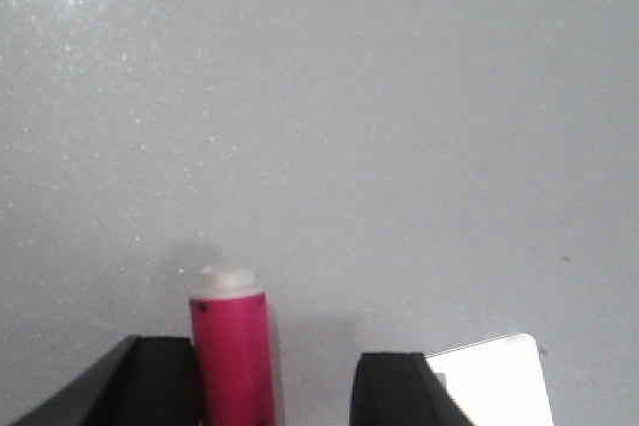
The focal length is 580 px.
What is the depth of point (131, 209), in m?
0.137
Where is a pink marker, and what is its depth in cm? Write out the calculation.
Location: (238, 392)
Opposite edges: (205, 420), (276, 413)
Size in the image = √((276 − 205)² + (420 − 413)²) = 71 px
Actual size ≈ 1.4 cm
Depth = focal length × actual size ÷ size in the image = 580 × 1.4 ÷ 71 = 11.4 cm
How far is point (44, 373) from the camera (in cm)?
13.7
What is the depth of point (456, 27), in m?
0.143
